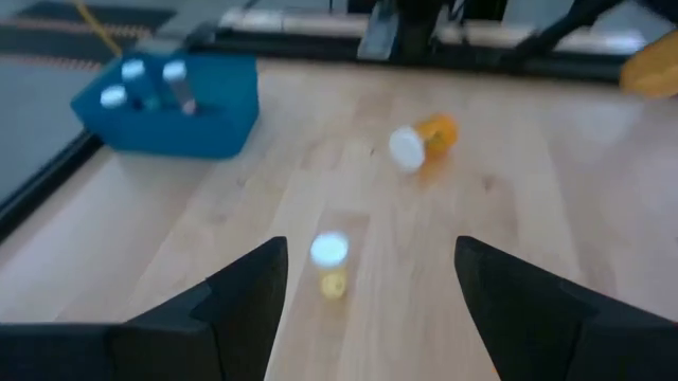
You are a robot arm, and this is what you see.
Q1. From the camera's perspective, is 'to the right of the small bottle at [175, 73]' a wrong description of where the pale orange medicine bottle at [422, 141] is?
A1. no

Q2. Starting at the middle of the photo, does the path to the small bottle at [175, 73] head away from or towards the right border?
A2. away from

